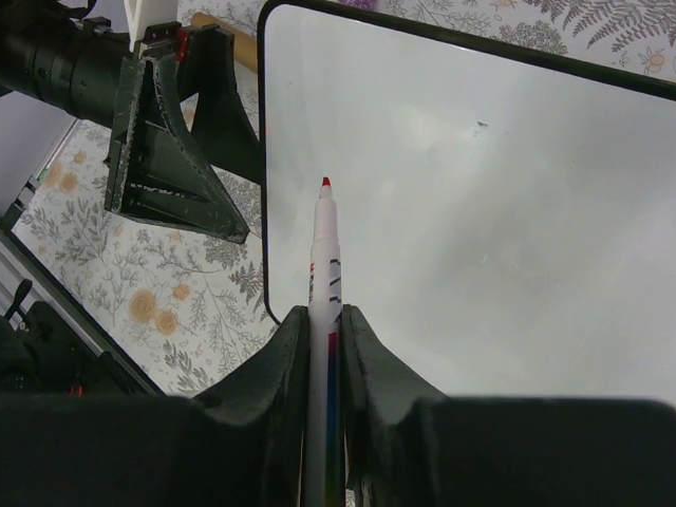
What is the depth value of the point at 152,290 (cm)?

about 53.5 centimeters

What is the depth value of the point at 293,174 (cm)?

about 33.8 centimeters

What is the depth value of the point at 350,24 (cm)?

about 25.3 centimeters

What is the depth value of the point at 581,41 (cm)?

about 43.9 centimeters

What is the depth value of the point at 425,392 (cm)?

about 7.8 centimeters

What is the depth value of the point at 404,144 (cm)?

about 27.3 centimeters

